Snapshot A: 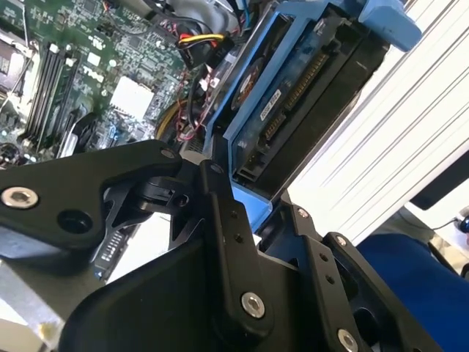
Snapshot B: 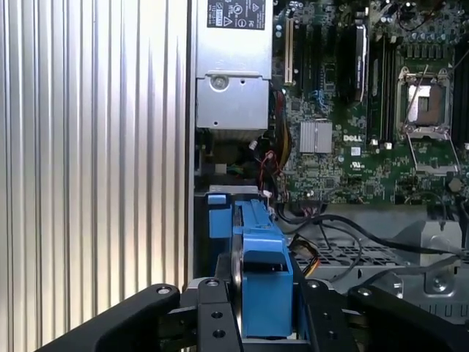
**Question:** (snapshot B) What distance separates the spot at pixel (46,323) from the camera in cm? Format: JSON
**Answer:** {"result_cm": 42}

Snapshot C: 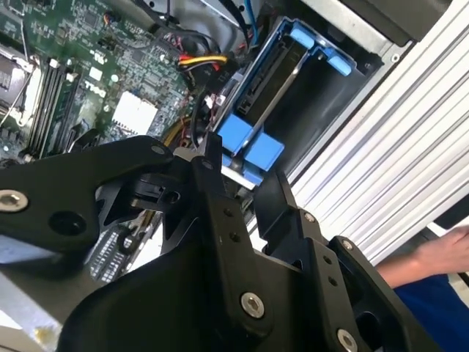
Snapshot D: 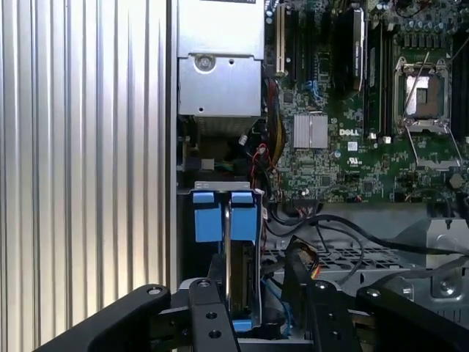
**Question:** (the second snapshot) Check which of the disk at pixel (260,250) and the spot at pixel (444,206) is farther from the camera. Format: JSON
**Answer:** {"result": "spot at pixel (444,206)"}

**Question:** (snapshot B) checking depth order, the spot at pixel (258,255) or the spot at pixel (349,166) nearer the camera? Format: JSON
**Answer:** {"result": "spot at pixel (258,255)"}

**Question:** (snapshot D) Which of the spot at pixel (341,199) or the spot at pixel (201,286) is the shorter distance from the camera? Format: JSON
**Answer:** {"result": "spot at pixel (201,286)"}

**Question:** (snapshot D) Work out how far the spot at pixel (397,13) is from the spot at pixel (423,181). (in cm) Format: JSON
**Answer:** {"result_cm": 22}

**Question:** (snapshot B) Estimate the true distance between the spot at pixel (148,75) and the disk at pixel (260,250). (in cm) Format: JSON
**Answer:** {"result_cm": 37}

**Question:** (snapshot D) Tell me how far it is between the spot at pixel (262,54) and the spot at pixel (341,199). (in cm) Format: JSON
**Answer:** {"result_cm": 24}

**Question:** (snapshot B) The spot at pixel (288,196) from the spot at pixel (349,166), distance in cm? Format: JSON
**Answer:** {"result_cm": 10}

